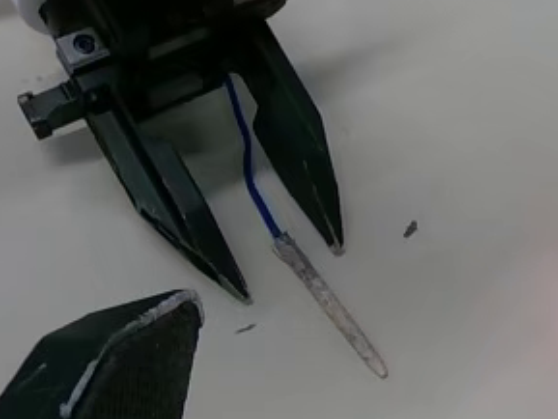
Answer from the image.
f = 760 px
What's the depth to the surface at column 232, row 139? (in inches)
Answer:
About 10.5 inches from the camera.
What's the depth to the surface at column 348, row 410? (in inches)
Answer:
About 8.3 inches from the camera.
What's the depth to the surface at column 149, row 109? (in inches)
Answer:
About 9.9 inches from the camera.
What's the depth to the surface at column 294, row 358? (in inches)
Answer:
About 8.6 inches from the camera.
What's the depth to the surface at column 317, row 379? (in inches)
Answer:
About 8.5 inches from the camera.
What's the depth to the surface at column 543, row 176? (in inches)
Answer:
About 10.2 inches from the camera.
